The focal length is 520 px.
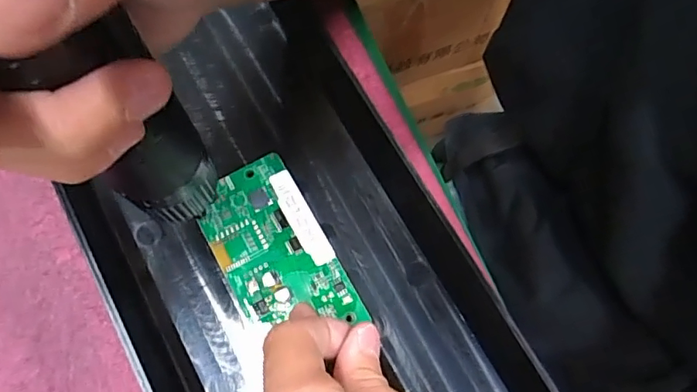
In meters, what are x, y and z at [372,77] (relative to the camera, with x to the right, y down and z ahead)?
(0.013, -0.063, 0.280)

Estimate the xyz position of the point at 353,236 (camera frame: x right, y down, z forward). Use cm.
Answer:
(0.3, 2.0, 25.2)

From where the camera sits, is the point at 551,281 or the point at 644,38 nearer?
the point at 644,38

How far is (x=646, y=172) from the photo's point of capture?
312 millimetres

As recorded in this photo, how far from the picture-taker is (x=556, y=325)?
37.6cm

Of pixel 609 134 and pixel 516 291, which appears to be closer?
pixel 609 134

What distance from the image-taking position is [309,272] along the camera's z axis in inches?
9.37

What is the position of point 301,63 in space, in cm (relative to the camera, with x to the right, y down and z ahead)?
(-2.5, -7.2, 28.6)

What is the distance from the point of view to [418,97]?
2.958 ft

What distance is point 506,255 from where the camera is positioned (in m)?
0.42

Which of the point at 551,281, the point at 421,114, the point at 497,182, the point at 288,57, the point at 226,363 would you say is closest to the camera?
the point at 226,363

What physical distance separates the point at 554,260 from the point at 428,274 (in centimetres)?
17.3

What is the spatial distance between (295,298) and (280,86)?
0.12m

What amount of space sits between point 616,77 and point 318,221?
0.647ft

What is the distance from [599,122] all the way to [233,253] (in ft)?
0.76

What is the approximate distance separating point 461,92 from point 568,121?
0.62 meters

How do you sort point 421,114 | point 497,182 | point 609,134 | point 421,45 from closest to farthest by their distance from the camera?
point 609,134 → point 497,182 → point 421,45 → point 421,114

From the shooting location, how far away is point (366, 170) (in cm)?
26.5

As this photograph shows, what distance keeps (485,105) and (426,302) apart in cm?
82.7

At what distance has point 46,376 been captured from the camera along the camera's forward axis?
23.6cm

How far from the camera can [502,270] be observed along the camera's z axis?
426 millimetres

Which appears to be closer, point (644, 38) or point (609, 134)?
point (644, 38)

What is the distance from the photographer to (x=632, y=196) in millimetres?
320
